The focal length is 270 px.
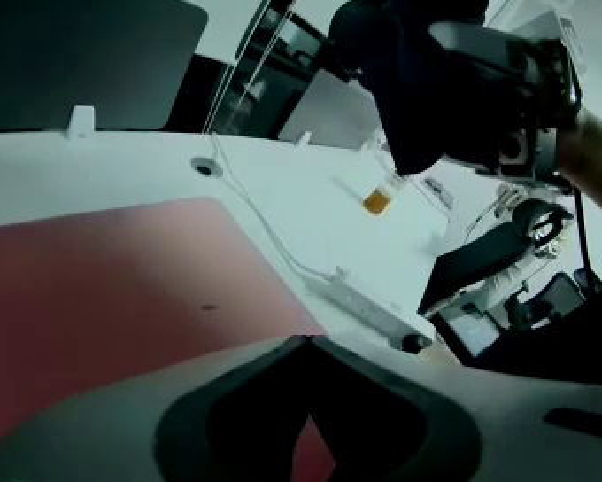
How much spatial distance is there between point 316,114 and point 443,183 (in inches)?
59.25

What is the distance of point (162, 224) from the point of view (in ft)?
1.106

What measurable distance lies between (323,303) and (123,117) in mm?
445

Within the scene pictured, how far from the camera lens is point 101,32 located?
0.248 metres

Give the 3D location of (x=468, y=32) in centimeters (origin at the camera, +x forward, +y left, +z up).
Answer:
(12.6, -11.1, 13.4)

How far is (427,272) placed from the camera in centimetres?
68.3

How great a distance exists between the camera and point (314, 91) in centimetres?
64.0

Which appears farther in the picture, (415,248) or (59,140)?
(415,248)

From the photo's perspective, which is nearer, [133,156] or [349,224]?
[133,156]

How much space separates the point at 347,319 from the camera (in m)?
0.401

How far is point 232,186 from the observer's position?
0.486 metres

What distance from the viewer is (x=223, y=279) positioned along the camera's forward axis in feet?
1.100

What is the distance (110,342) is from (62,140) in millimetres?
331

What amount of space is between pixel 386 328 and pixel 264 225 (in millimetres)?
265

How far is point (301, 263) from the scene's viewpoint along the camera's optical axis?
1.444ft

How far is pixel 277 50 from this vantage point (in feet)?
2.407

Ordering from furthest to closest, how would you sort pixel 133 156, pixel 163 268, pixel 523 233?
pixel 523 233 → pixel 133 156 → pixel 163 268

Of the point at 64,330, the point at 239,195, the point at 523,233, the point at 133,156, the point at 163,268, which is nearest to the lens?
the point at 64,330

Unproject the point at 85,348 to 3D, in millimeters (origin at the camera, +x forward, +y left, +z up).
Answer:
(195, 189, -99)

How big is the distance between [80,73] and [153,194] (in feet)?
0.688

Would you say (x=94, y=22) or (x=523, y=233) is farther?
(x=523, y=233)

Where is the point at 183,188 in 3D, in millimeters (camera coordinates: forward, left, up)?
(410, 193, 83)

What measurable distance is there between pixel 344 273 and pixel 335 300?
48mm
